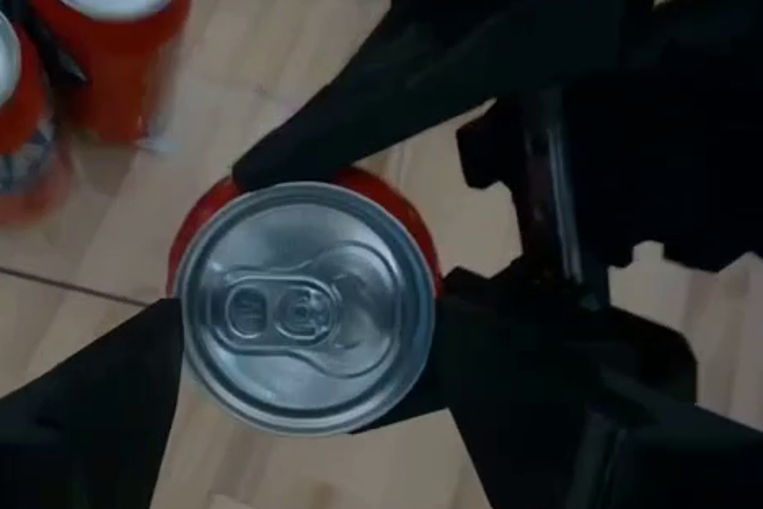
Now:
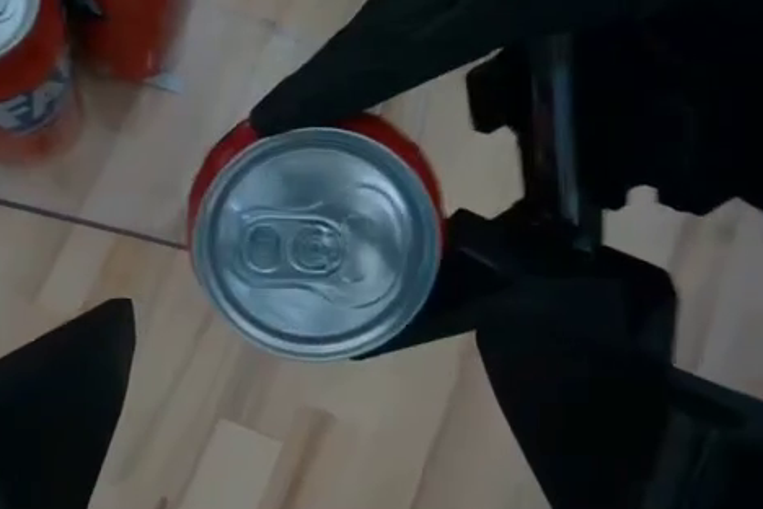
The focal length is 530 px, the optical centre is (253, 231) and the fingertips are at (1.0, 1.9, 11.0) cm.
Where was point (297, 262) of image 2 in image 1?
[284, 327]
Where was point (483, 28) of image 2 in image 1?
[472, 79]
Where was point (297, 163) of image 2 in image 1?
[282, 220]
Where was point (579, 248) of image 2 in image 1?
[585, 308]
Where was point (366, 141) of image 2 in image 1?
[354, 196]
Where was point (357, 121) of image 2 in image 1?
[345, 176]
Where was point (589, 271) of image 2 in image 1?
[597, 334]
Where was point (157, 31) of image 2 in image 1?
[144, 96]
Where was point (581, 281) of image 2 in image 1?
[589, 345]
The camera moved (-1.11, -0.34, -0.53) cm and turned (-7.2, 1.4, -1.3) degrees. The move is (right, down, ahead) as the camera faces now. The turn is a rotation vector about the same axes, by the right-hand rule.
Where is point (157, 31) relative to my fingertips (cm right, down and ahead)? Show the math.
Match in image 1: (144, 96)
Lens distortion: small
Without the rotation = (144, 96) rotated by (7.2, -1.4, 1.3) degrees = (130, 19)
Parallax in x = 130 − 157 = -27 px
Pixels from centre = 130 − 253 = -123 px
Depth = (focal length × move right − pixels from centre × move ahead) / parallax = (530 × (-1.11) − (-123) × (-0.53)) / (-27) = (-588.3 − 65.19) / (-27) = -653.49 / (-27) = 24.2 cm
Right of the camera = (x − centre x) × depth / focal length = (157 − 253) × 24.2 / 530 = -4.4 cm
Down from the camera = (y − centre y) × depth / focal length = (31 − 231) × 24.2 / 530 = -9.1 cm
Offset = (right, down, depth) − fingertips = (-4.4, -9.1, 24.2) − (1.0, 1.9, 11.0) = (-5.4, -11.0, 13.2) cm
Between the fingers? no
